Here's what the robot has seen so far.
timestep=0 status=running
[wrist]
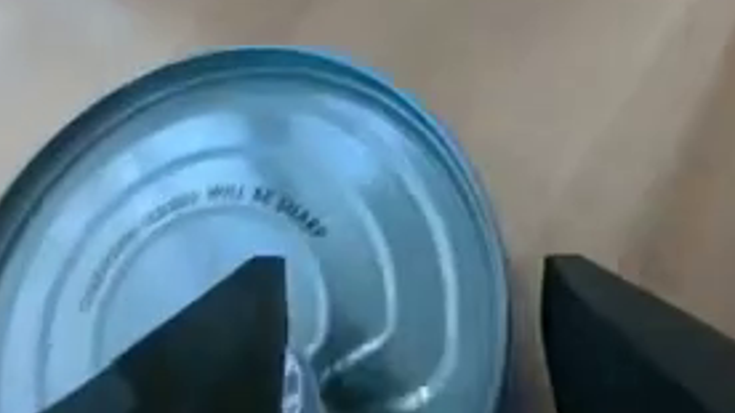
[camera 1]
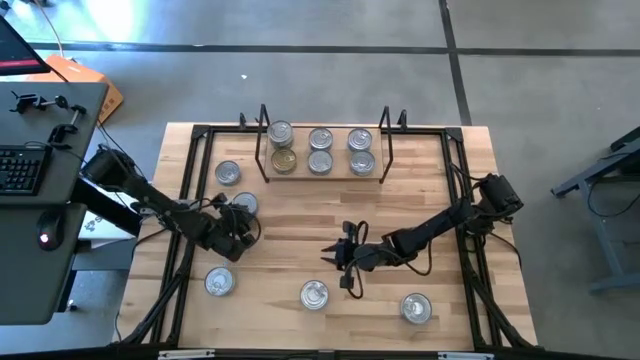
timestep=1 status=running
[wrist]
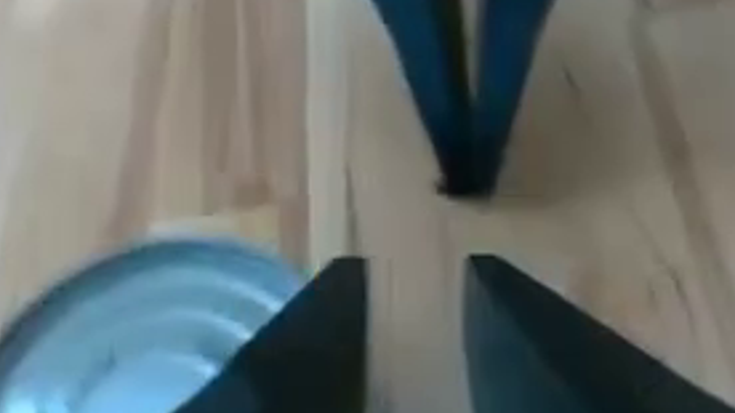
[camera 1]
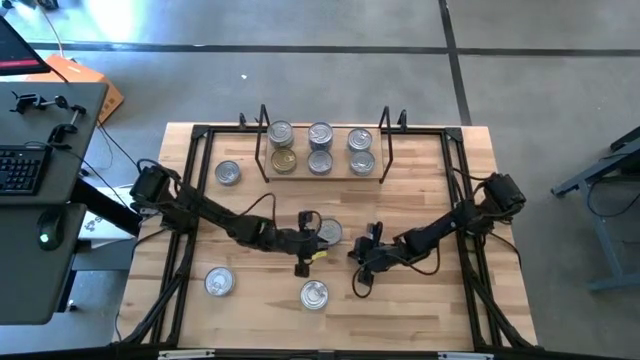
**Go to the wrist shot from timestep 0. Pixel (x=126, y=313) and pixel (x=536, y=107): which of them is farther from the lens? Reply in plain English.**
Pixel (x=536, y=107), by depth.

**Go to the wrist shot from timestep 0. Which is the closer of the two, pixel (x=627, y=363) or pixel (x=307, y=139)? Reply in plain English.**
Closer: pixel (x=627, y=363)

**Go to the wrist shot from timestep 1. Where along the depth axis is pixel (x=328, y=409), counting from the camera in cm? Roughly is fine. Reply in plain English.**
Around 7 centimeters.

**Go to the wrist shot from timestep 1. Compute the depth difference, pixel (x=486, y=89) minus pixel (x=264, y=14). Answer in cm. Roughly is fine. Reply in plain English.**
Close to -6 centimeters.

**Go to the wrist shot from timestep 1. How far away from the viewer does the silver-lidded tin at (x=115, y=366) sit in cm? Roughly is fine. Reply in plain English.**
Approximately 17 centimeters.

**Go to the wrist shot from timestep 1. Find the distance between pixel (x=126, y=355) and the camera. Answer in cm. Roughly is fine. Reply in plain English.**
Maybe 17 centimeters.

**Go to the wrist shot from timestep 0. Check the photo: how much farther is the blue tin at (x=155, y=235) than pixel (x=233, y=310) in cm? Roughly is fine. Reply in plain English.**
The blue tin at (x=155, y=235) sits 4 centimeters further back.

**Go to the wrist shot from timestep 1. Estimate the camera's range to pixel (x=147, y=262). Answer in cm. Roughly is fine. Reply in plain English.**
About 18 centimeters.

